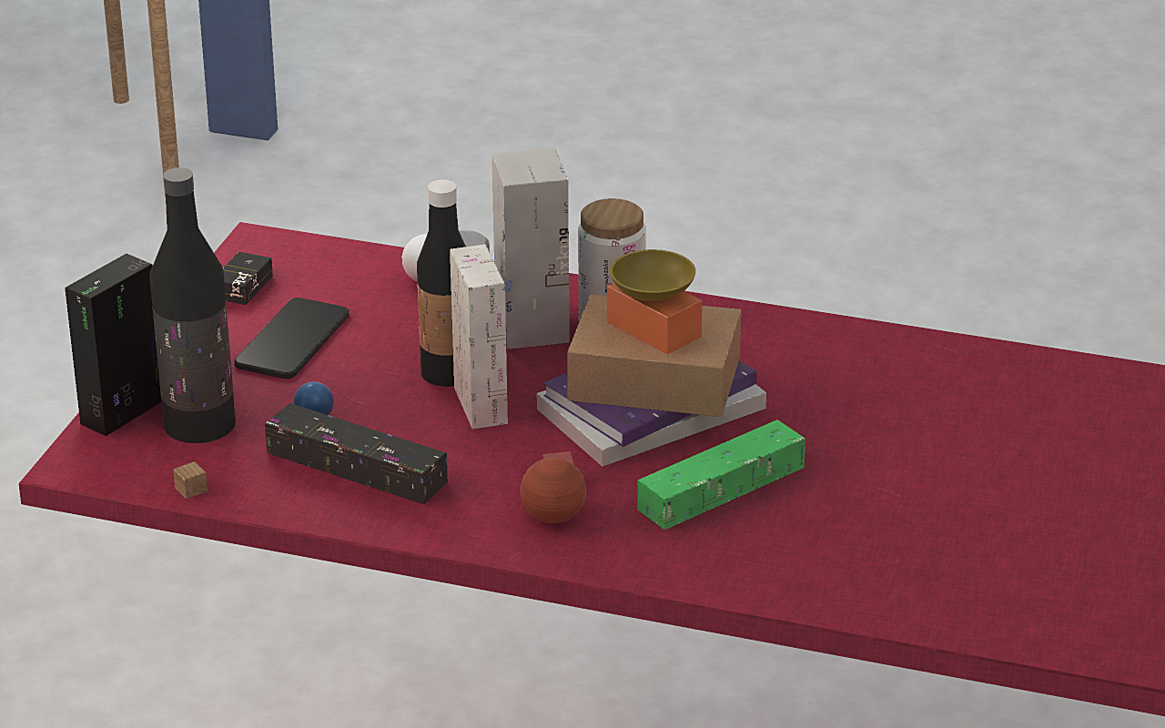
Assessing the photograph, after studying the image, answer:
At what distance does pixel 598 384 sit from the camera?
3.063 meters

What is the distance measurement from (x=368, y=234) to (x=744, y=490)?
6.159 feet

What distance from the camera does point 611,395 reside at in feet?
10.063

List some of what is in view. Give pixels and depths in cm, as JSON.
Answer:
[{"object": "phone", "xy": [291, 338], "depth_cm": 325.0}]

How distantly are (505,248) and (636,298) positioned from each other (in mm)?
195

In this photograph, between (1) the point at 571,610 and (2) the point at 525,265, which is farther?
(1) the point at 571,610

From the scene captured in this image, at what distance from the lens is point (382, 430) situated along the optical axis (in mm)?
3104

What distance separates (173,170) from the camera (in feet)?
9.730

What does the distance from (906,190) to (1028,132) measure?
31.3cm

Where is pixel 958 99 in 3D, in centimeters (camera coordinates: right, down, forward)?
(66.6, -46.8, 517.1)

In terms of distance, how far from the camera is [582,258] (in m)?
3.225

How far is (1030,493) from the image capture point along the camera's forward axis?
3.000 meters

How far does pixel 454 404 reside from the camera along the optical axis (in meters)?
3.148

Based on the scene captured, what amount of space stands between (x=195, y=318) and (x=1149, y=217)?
2.245 metres

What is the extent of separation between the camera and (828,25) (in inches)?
213.92

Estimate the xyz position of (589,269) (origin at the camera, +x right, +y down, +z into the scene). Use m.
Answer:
(0.008, -0.104, 3.220)

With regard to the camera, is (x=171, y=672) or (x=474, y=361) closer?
(x=474, y=361)

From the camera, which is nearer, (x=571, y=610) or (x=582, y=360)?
(x=582, y=360)
